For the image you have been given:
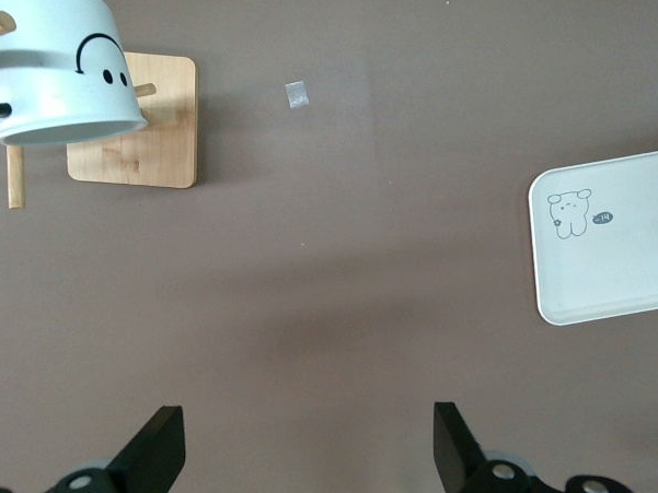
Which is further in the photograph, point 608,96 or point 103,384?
point 103,384

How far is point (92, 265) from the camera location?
22.77 inches

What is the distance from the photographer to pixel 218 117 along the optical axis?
0.545 metres

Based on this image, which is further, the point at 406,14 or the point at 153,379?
the point at 153,379

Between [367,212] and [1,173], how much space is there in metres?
0.479

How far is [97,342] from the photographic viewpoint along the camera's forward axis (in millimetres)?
597

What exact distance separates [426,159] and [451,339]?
0.254 m

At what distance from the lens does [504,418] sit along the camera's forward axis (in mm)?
614

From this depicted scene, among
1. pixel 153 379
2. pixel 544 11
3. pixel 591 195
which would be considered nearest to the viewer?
pixel 544 11

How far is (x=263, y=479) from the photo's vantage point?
24.94 inches

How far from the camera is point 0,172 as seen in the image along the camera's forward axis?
1.832 ft

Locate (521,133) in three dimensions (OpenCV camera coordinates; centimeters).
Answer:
(25.1, -14.7, 54.6)

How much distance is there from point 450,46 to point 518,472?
536 millimetres

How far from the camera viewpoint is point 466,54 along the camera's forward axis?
1.739 ft

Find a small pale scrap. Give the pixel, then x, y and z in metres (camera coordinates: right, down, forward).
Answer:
[297,93], at (-0.040, -0.194, 0.540)

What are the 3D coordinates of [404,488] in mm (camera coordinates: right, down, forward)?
(115, 370, 635)

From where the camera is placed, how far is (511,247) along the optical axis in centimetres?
57.1

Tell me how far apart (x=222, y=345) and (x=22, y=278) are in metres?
0.286
